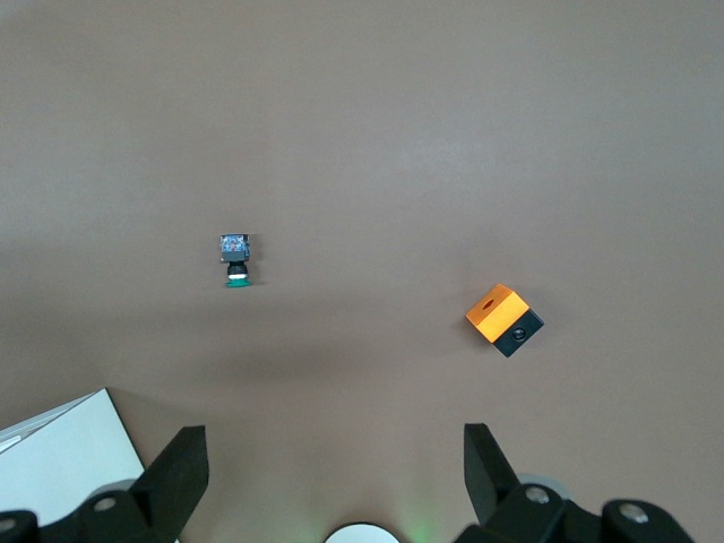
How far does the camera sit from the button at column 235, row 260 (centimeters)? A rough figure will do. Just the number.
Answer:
65
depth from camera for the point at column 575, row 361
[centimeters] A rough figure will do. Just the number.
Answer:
68
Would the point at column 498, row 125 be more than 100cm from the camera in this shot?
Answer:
No
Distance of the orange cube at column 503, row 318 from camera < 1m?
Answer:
Yes
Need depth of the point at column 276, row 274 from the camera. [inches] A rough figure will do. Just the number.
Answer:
27
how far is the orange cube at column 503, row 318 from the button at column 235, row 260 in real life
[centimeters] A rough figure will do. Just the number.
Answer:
39
